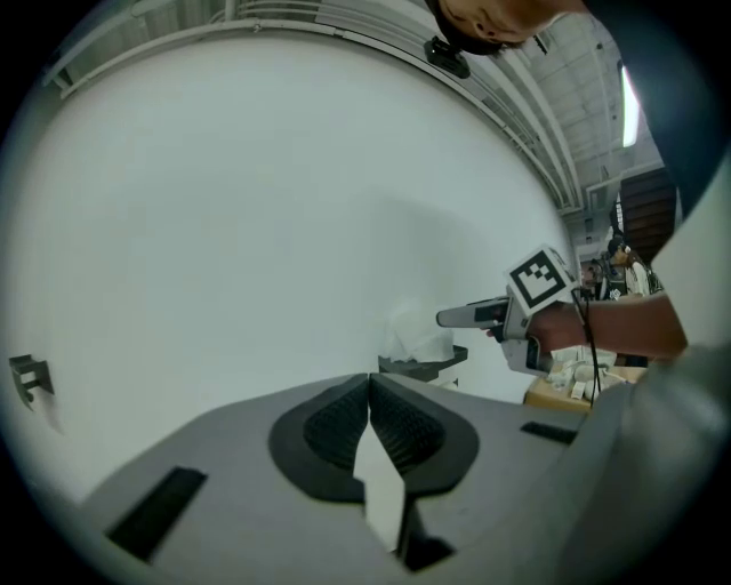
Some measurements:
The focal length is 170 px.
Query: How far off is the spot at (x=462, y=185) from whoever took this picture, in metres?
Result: 0.509 metres.
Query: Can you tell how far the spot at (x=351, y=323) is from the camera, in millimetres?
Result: 316 millimetres.
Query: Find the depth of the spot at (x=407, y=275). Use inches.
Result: 14.7 inches.
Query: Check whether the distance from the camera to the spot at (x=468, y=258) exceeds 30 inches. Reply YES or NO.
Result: NO.
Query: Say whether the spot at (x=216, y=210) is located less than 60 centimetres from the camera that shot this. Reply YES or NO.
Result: YES.
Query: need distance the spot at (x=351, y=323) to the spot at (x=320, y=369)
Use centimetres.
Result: 10.0 centimetres.
